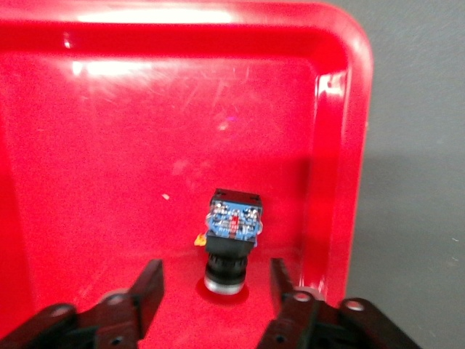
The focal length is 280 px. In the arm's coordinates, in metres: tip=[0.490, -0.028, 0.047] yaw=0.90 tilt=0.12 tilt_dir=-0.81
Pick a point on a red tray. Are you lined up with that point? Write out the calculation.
Red tray: at (141, 105)
Where the gripper would land: (220, 261)
Error right in the image ≈ -0.053 m
Error up in the image ≈ 0.104 m
Image right, in the arm's axes = (cos(yaw), sin(yaw)) = (cos(0.90), sin(0.90)) = (0.622, 0.783)
Image up, in the arm's axes = (-sin(yaw), cos(yaw)) = (-0.783, 0.622)
Move = error right * image right + error up * image up = -0.053 * (0.622, 0.783) + 0.104 * (-0.783, 0.622) = (-0.114, 0.023) m
New position = tip + move = (0.490, -0.028) + (-0.114, 0.023) = (0.376, -0.005) m
Distance to move = sqrt((-0.114)^2 + 0.023^2) = 0.116 m
Lined up (within 0.02 m)? 0.116 >= 0.02, so no
